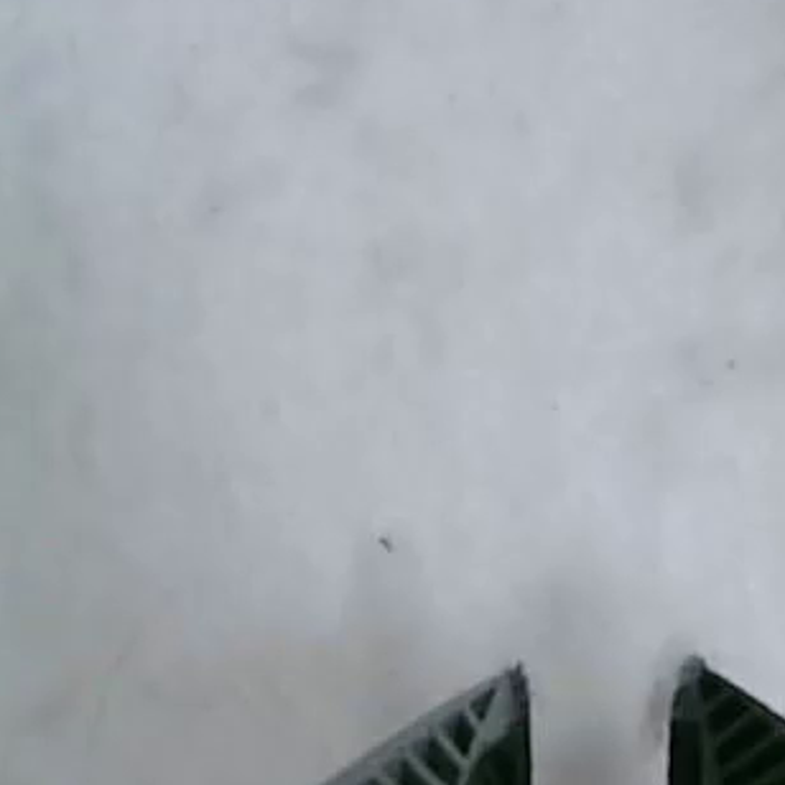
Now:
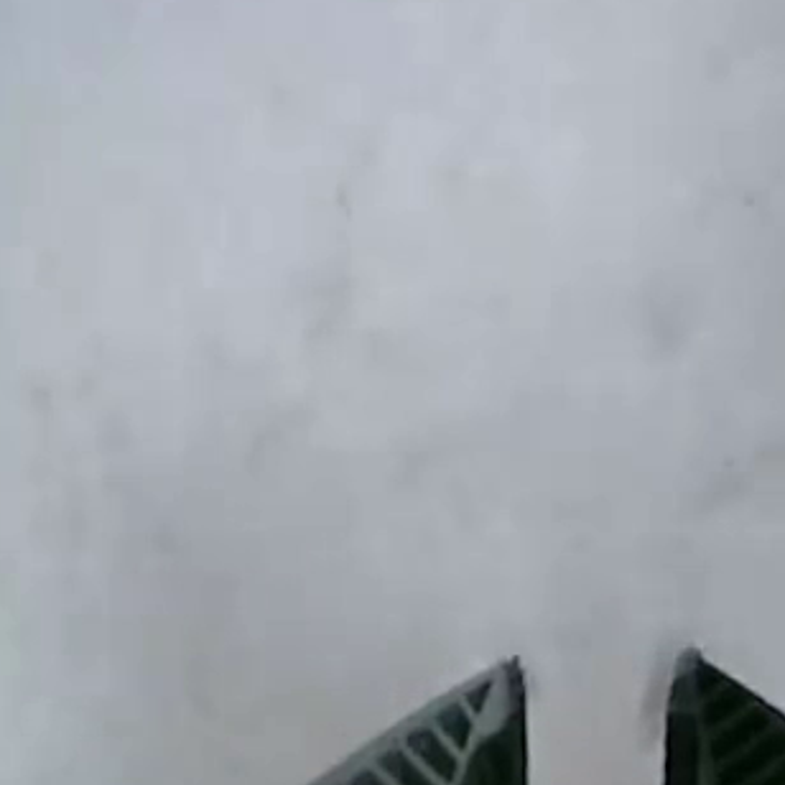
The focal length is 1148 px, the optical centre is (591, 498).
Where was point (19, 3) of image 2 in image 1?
out of view
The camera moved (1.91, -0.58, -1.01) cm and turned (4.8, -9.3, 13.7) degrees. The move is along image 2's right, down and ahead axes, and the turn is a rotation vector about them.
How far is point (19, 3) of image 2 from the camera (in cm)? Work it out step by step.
Match in image 1: out of view, so can't triangulate
Depth by eye ≈ 21.1 cm
